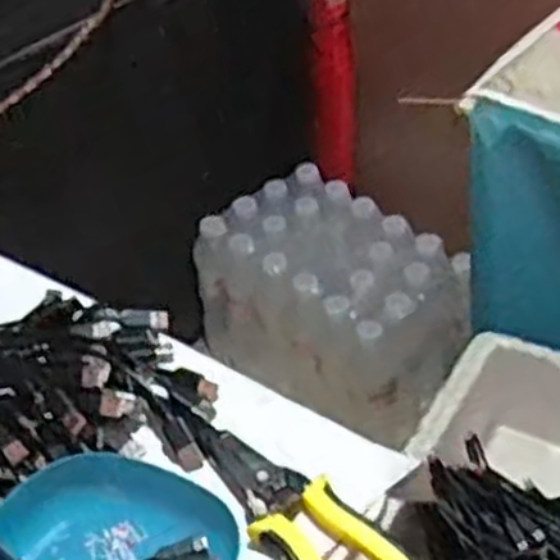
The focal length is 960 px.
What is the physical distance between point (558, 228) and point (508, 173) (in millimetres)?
66

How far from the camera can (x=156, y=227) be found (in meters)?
1.279

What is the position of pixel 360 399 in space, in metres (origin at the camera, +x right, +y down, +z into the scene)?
(0.097, 0.144, 1.149)

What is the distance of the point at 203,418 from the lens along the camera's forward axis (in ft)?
1.990

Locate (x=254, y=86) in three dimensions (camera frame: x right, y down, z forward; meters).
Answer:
(-0.032, -0.251, 1.265)

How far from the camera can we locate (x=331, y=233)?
4.027 feet

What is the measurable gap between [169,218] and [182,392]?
0.681 m

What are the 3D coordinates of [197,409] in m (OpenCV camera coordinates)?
(-0.051, 0.082, 0.611)

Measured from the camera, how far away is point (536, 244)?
33.73 inches

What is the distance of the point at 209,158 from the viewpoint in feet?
4.135

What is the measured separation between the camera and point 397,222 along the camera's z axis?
121.7cm

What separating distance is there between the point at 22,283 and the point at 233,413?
0.716 ft

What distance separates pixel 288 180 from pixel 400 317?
0.334 metres

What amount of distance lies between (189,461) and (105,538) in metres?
0.072

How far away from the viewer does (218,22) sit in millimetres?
1201

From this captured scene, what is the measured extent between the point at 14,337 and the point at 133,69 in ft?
2.009

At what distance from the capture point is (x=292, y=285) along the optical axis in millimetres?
1152

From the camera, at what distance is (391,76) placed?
45.89 inches
